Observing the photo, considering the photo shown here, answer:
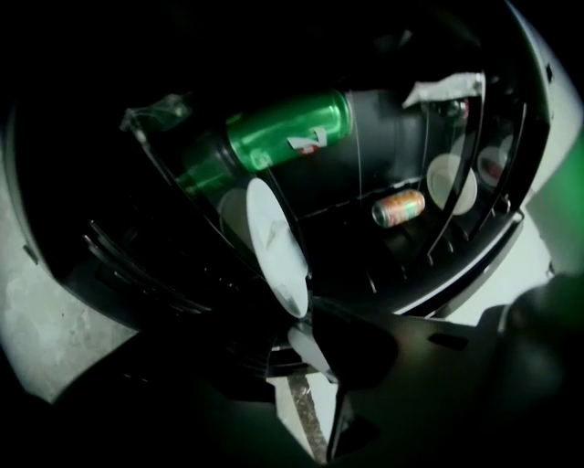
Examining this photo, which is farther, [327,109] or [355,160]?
[355,160]

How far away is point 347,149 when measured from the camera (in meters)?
0.27

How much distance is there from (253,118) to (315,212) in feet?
1.04

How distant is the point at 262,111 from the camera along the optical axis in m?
0.09

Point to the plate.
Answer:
[275, 240]

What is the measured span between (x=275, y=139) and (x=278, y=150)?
0.01 meters

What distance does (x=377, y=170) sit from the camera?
1.051ft

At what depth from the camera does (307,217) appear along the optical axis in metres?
0.40

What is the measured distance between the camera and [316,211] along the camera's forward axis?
39.1cm

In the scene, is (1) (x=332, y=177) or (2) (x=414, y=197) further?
(1) (x=332, y=177)

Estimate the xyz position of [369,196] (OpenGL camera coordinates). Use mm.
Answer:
(217, 110, -368)

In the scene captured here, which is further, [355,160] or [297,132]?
[355,160]

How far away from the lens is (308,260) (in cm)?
30.6

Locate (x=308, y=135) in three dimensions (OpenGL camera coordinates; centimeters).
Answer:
(1.2, 8.2, -10.1)

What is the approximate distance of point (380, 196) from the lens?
0.36m

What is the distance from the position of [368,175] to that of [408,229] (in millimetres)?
174

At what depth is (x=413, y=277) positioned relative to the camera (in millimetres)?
210

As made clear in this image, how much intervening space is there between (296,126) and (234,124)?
5.0cm
